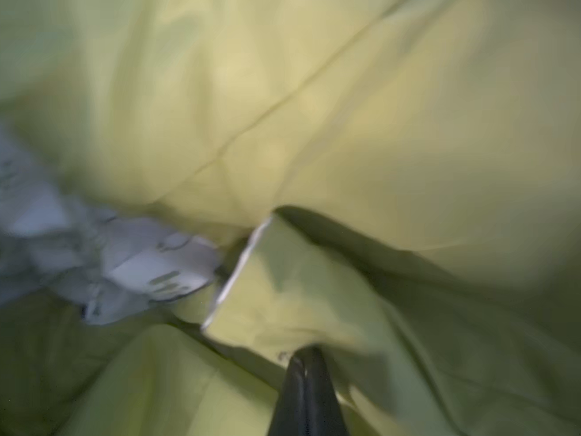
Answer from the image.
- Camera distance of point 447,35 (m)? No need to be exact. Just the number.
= 0.06
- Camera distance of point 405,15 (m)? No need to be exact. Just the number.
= 0.06
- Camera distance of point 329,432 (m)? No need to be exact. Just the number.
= 0.06
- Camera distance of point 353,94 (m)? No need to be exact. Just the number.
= 0.07
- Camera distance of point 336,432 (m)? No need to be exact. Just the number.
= 0.06
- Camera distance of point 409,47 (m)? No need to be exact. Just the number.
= 0.06
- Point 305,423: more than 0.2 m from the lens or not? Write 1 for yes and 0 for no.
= 0
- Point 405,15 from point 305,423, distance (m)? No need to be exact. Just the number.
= 0.09
